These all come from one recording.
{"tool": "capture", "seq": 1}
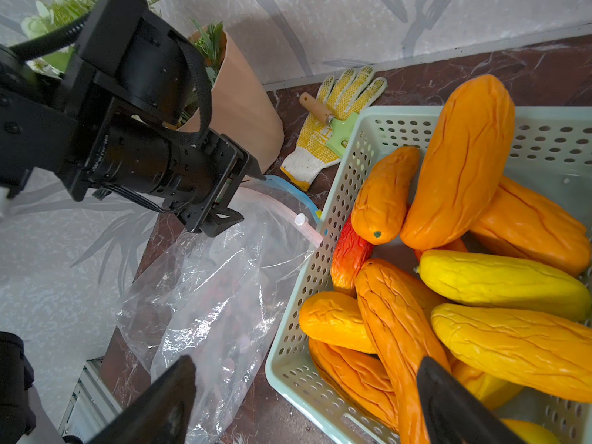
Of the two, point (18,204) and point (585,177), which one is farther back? point (18,204)
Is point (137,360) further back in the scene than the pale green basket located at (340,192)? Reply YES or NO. YES
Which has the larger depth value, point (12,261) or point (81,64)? point (12,261)
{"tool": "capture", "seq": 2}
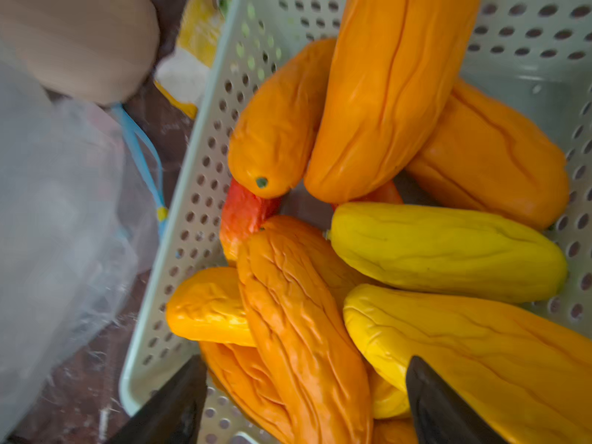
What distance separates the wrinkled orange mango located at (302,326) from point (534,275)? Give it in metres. roughly 0.119 meters
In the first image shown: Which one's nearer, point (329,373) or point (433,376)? point (433,376)
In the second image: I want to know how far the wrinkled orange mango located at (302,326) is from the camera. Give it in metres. roughly 0.138 meters
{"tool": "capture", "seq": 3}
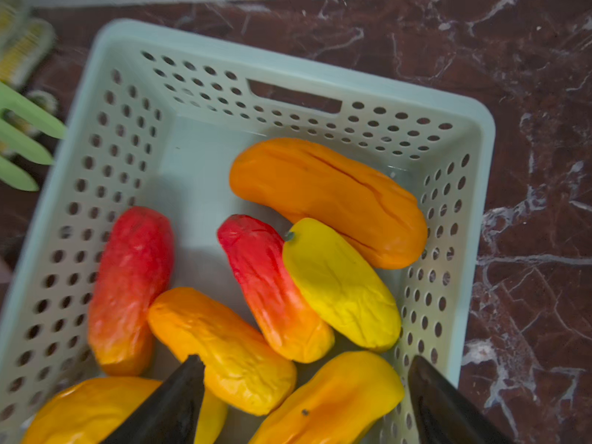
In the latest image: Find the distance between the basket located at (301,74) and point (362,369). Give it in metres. roughly 0.189 meters
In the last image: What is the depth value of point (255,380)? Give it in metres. roughly 0.172 meters
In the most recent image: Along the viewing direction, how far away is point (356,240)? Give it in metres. roughly 0.176 meters
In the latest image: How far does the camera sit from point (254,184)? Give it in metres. roughly 0.189 meters
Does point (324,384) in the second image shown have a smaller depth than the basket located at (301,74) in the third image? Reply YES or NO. YES
